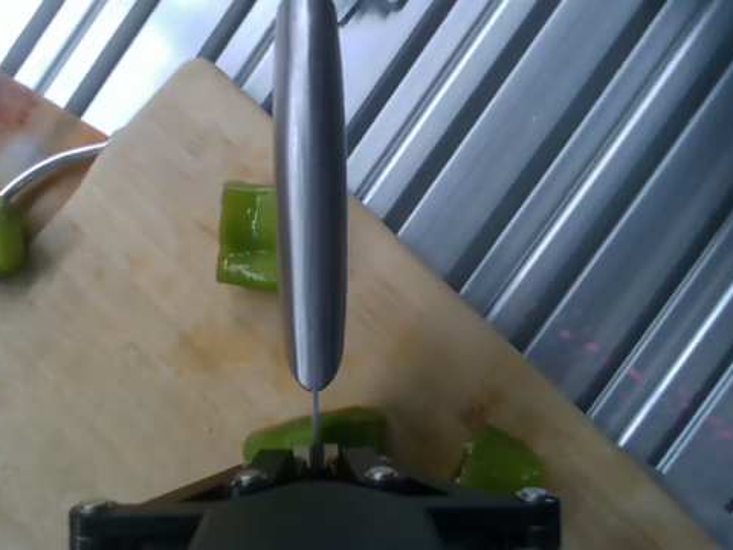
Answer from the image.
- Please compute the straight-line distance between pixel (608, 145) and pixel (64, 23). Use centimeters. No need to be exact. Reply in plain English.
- The real-world distance between pixel (608, 145) and pixel (64, 23) is approximately 27 centimeters.
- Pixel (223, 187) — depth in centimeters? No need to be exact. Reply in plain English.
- The picture puts pixel (223, 187) at a depth of 29 centimeters.
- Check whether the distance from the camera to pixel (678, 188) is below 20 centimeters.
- No
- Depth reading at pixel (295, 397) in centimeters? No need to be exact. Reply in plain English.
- Pixel (295, 397) appears at a camera distance of 31 centimeters.
